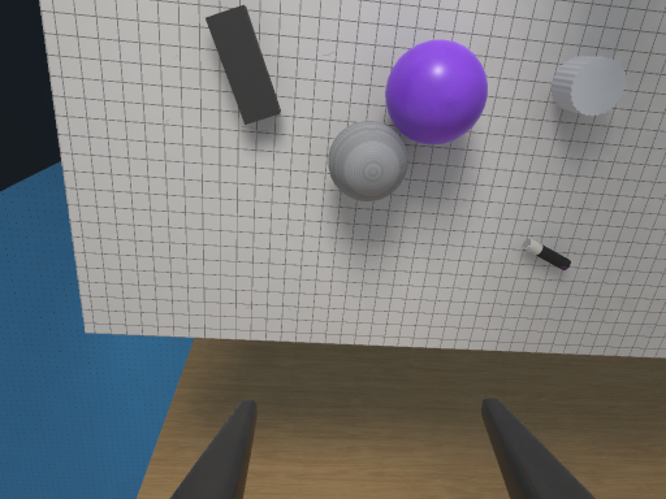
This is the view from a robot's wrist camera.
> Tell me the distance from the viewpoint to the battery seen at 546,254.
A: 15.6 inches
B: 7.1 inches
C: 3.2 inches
A
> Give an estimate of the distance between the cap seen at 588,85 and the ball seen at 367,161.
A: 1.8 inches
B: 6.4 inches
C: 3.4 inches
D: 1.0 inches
B
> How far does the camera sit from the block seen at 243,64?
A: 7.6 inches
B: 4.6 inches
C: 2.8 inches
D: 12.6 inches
D
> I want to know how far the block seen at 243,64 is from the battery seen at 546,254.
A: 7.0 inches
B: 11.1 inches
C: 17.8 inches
B
